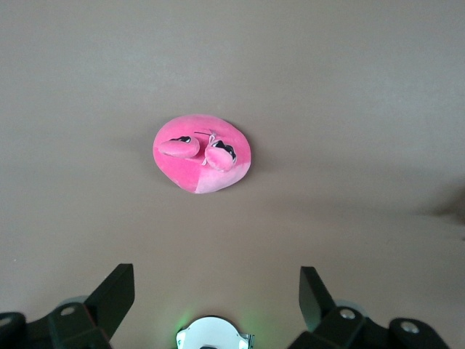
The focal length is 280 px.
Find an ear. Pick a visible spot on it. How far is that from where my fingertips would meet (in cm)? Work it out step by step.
Where the fingertips would meet: pixel (216, 284), depth ≈ 16.4 cm
Ear: pixel (184, 147), depth ≈ 41.9 cm
Ahead = object depth - fingertip depth = 41.9 - 16.4 = 25.5 cm
Right of the fingertips ≈ -6.3 cm
Down from the fingertips ≈ -10.7 cm
Distance = √(ahead² + right² + down²) = √(25.5² + (-6.3)² + (-10.7)²) = 28.4 cm
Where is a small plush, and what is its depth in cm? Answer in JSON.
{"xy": [200, 152], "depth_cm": 45.8}
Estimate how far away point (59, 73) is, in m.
0.59
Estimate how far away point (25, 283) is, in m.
0.71
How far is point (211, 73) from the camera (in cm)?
56.7
